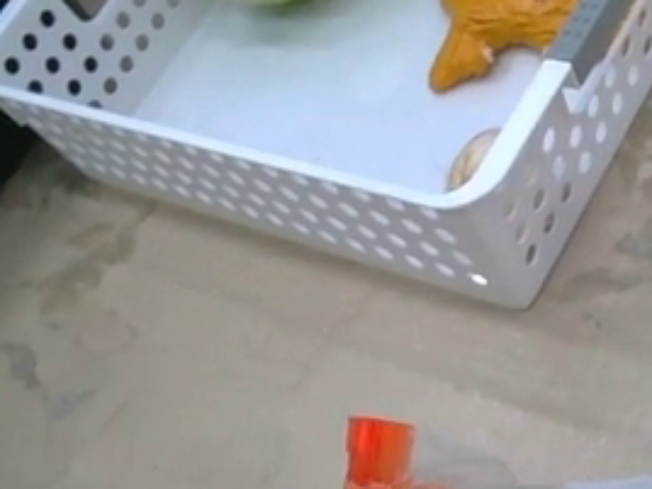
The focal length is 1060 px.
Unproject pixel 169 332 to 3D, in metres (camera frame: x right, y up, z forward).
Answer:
(-0.069, -0.040, 0.484)

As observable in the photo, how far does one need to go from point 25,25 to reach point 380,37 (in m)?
0.17

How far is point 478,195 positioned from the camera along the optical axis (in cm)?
33.8

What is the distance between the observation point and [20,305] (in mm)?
541

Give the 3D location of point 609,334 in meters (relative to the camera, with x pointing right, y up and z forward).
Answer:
(0.105, -0.033, 0.382)

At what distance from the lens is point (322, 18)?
554 mm

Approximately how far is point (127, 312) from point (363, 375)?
135mm

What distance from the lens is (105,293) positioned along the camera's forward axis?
1.702ft

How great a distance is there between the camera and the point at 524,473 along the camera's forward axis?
1.196 ft

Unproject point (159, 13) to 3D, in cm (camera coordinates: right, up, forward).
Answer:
(-8.4, 11.8, 58.0)

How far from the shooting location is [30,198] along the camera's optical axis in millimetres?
587

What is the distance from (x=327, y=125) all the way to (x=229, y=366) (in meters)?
0.13

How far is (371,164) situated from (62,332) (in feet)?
0.55

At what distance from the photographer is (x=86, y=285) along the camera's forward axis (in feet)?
1.73

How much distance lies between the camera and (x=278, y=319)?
459 mm

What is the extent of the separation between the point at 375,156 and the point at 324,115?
0.142 feet

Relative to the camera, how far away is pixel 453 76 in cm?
48.1
